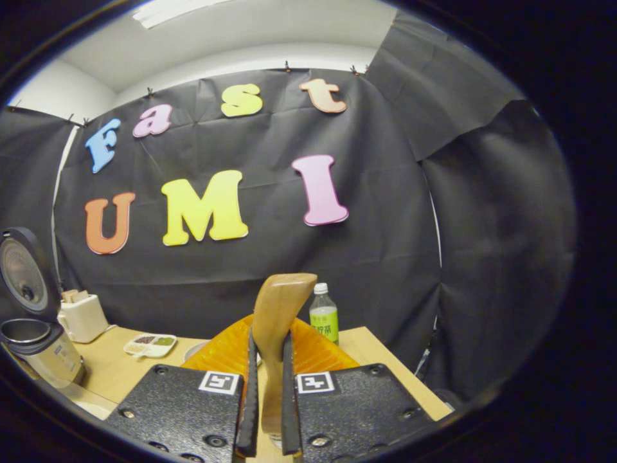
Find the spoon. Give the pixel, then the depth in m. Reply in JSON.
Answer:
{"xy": [275, 313], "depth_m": 0.097}

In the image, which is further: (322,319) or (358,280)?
(358,280)

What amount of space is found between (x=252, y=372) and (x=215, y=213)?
733 millimetres

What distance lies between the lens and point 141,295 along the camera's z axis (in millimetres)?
557

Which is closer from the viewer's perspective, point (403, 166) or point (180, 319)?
point (180, 319)

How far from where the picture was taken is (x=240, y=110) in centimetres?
78.0

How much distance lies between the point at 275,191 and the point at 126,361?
2.675 ft

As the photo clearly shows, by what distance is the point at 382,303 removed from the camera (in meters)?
0.703

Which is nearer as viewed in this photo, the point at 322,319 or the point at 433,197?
the point at 322,319

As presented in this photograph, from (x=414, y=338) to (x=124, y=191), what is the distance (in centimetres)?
145.8

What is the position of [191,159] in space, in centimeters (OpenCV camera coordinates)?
(-47.9, -35.7, 72.3)

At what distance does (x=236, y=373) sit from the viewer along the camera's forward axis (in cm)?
6.4

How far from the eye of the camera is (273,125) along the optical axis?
0.799m

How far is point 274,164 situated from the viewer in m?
0.769

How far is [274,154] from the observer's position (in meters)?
0.777

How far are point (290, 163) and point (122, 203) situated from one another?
29.05 inches

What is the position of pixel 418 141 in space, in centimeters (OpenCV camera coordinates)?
(51.0, -44.4, 73.9)

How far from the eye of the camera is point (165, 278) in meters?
0.614
